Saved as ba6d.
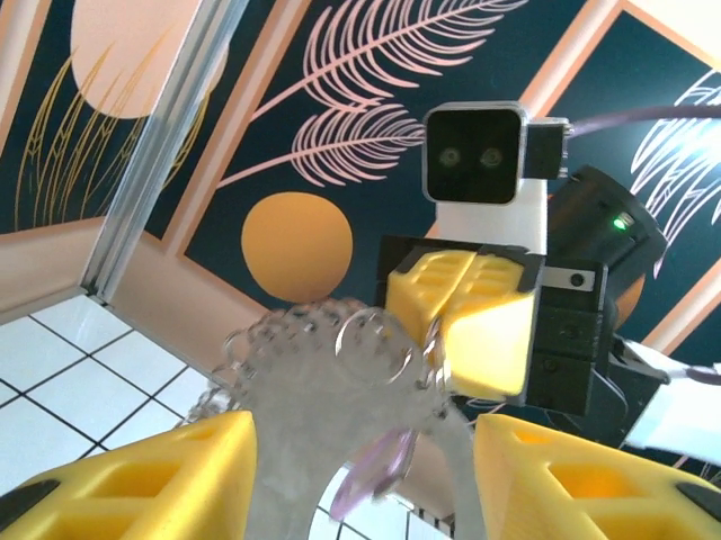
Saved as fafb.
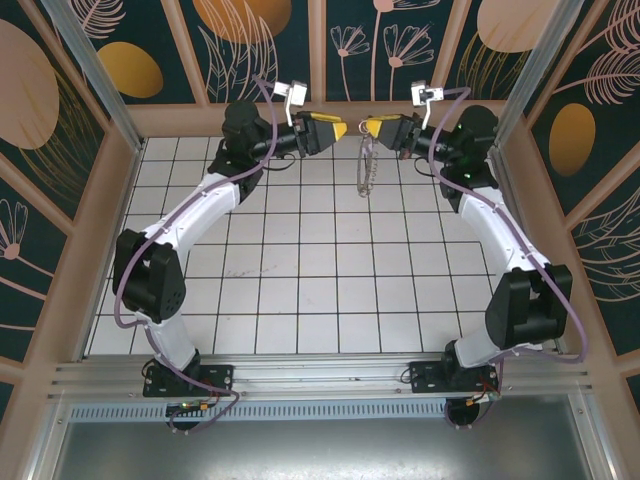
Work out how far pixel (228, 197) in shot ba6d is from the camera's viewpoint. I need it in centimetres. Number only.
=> 68.9
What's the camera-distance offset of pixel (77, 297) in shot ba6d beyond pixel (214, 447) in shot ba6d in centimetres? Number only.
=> 59.1
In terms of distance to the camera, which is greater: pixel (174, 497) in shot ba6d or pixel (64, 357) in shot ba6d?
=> pixel (64, 357) in shot ba6d
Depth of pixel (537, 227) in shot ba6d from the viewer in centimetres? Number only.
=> 19.9
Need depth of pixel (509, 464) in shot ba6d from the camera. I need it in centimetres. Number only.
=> 7.4
